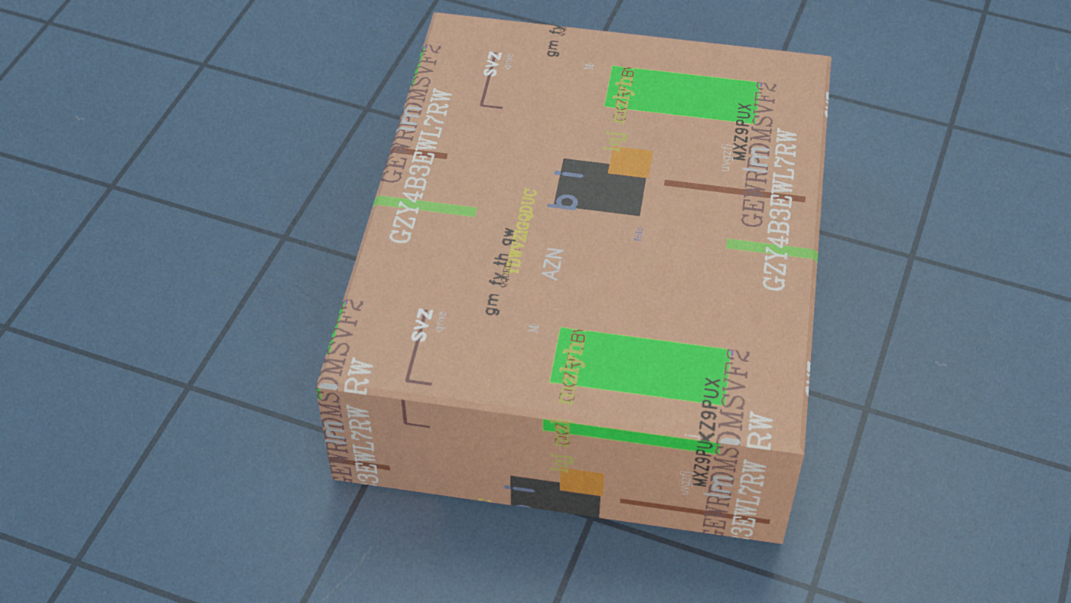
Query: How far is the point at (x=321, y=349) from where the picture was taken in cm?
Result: 27.4 cm
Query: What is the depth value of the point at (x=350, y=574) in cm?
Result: 24.6 cm
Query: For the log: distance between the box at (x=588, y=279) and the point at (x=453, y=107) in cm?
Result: 4.6 cm
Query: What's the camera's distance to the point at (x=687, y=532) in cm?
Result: 25.1 cm
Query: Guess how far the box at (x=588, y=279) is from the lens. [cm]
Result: 24.9 cm
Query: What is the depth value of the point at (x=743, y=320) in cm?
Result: 24.4 cm
